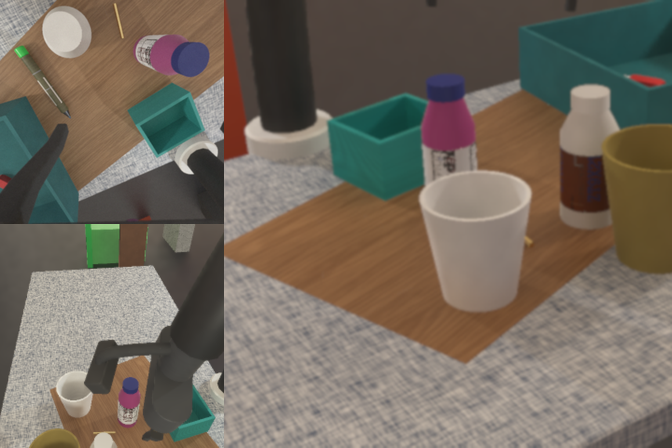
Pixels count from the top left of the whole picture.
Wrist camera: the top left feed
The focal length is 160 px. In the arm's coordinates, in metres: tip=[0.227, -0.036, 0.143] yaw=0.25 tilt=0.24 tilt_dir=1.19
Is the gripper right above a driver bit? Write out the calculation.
Driver bit: pixel (118, 20)
Spot straight below the gripper: (112, 76)
Gap right in the image ≈ 0.010 m
Gap up in the image ≈ 0.081 m
Image right, in the arm's axes = (cos(yaw), sin(yaw)) = (cos(0.25), sin(0.25)) = (0.969, 0.247)
Image up, in the arm's axes = (-sin(yaw), cos(yaw)) = (-0.247, 0.969)
Move = gap right * image right + gap up * image up = 0.010 * (0.969, 0.247) + 0.081 * (-0.247, 0.969) = (-0.010, 0.081) m
Target = tip + move = (0.227, -0.036) + (-0.010, 0.081) = (0.217, 0.045) m
Length of the move = sqrt((-0.010)^2 + 0.081^2) = 0.082 m
Lined up (within 0.02 m)? 0.082 >= 0.02, so no
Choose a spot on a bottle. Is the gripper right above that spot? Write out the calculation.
Bottle: pixel (172, 54)
Spot straight below the gripper: (112, 76)
Gap right in the image ≈ 0.043 m
Gap up in the image ≈ 0.043 m
Image right, in the arm's axes = (cos(yaw), sin(yaw)) = (cos(0.25), sin(0.25)) = (0.969, 0.247)
Image up, in the arm's axes = (-sin(yaw), cos(yaw)) = (-0.247, 0.969)
Move = gap right * image right + gap up * image up = 0.043 * (0.969, 0.247) + 0.043 * (-0.247, 0.969) = (0.031, 0.052) m
Target = tip + move = (0.227, -0.036) + (0.031, 0.052) = (0.258, 0.016) m
Length of the move = sqrt(0.031^2 + 0.052^2) = 0.061 m
Lined up (within 0.02 m)? 0.061 >= 0.02, so no
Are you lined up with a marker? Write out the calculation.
Marker: pixel (42, 79)
Spot straight below the gripper: (112, 76)
Gap right in the image ≈ -0.105 m
Gap up in the image ≈ 0.003 m
Image right, in the arm's axes = (cos(yaw), sin(yaw)) = (cos(0.25), sin(0.25)) = (0.969, 0.247)
Image up, in the arm's axes = (-sin(yaw), cos(yaw)) = (-0.247, 0.969)
Move = gap right * image right + gap up * image up = -0.105 * (0.969, 0.247) + 0.003 * (-0.247, 0.969) = (-0.102, -0.023) m
Target = tip + move = (0.227, -0.036) + (-0.102, -0.023) = (0.125, -0.059) m
Length of the move = sqrt((-0.102)^2 + (-0.023)^2) = 0.105 m
Lined up (within 0.02 m)? 0.105 >= 0.02, so no
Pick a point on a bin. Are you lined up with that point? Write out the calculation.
Bin: pixel (168, 122)
Spot straight below the gripper: (112, 76)
Gap right in the image ≈ 0.110 m
Gap up in the image ≈ -0.094 m
Image right, in the arm's axes = (cos(yaw), sin(yaw)) = (cos(0.25), sin(0.25)) = (0.969, 0.247)
Image up, in the arm's axes = (-sin(yaw), cos(yaw)) = (-0.247, 0.969)
Move = gap right * image right + gap up * image up = 0.110 * (0.969, 0.247) + (-0.094) * (-0.247, 0.969) = (0.130, -0.064) m
Target = tip + move = (0.227, -0.036) + (0.130, -0.064) = (0.357, -0.100) m
Length of the move = sqrt(0.130^2 + (-0.064)^2) = 0.145 m
Lined up (within 0.02 m)? 0.145 >= 0.02, so no
